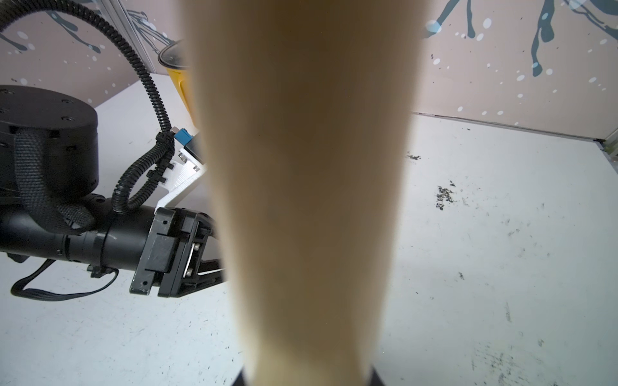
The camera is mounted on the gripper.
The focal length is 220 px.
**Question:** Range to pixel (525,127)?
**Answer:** Close to 48.4cm.

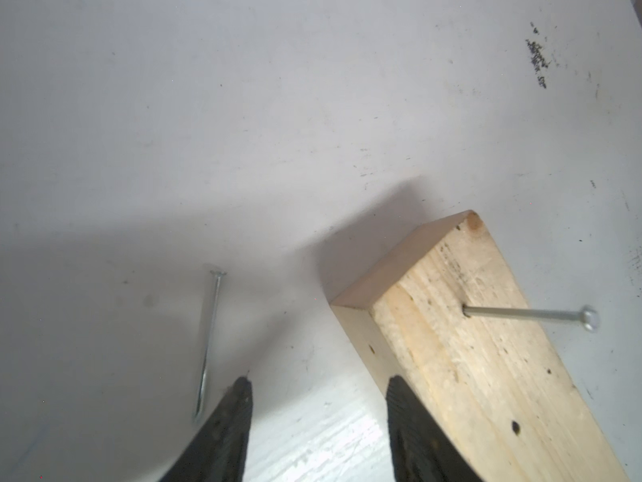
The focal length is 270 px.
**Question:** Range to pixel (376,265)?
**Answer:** Close to 15.2cm.

